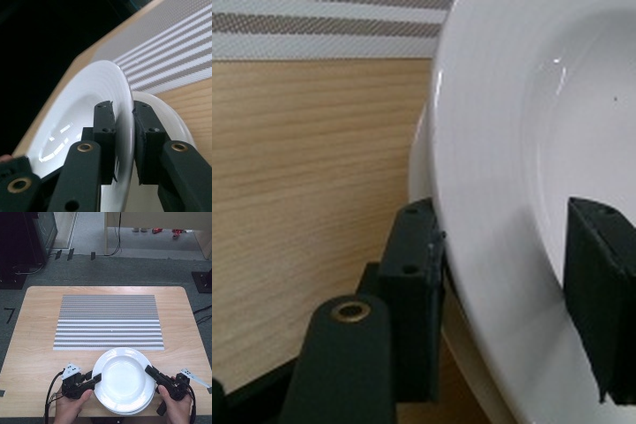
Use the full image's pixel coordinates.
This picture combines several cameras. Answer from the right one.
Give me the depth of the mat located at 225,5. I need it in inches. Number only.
7.6
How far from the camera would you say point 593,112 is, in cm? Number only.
16.5
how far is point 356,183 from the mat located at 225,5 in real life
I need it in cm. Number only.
9.3
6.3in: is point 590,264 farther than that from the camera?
no
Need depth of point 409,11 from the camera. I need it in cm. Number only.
24.0
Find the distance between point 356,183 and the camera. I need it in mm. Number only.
170
